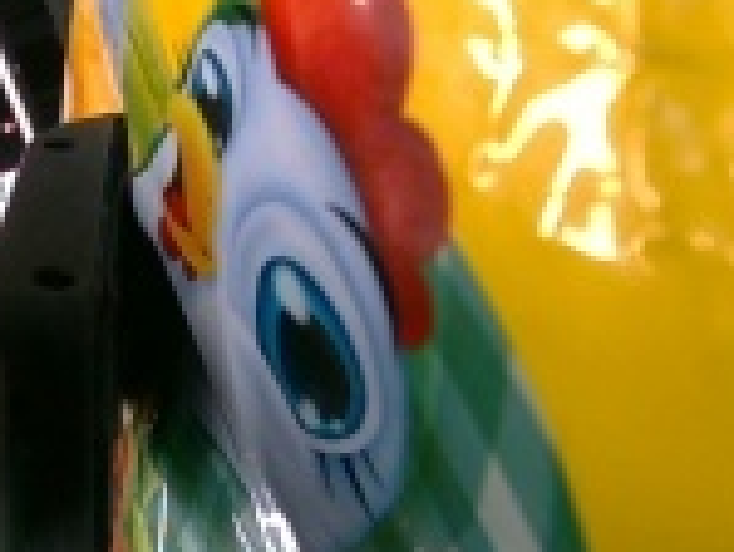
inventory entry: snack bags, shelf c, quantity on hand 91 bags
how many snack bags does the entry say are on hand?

the entry says there are 91 bags on hand.

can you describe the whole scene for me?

a glossy yellow package fills most of the view, with a tilted cartoon chicken that has blue eyes, a red comb and a yellow beak. there's a green checked pattern around its head and bright glare on the shiny surface. a black part, probably the gripper's, sits along the left side.

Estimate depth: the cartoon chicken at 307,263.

Roughly 7.6 cm.

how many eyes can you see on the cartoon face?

two eyes

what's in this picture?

it's a close-up of shiny yellow packaging printed with a white cartoon chicken, with a black gripper part at the left edge.

